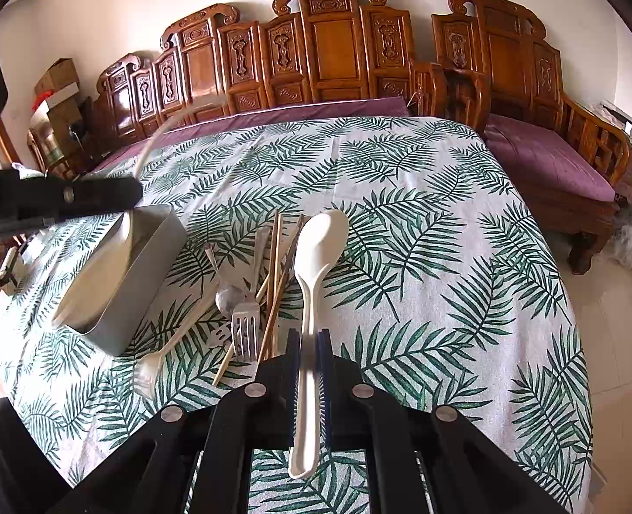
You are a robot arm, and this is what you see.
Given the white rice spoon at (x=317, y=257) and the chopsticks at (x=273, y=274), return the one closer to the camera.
the white rice spoon
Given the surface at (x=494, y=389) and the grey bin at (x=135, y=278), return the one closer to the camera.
the surface at (x=494, y=389)
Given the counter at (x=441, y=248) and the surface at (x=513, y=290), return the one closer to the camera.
the surface at (x=513, y=290)
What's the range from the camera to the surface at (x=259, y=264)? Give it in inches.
11.6 inches
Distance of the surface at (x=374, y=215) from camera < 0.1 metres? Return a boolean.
false
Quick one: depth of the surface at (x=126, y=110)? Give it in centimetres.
126.1 centimetres
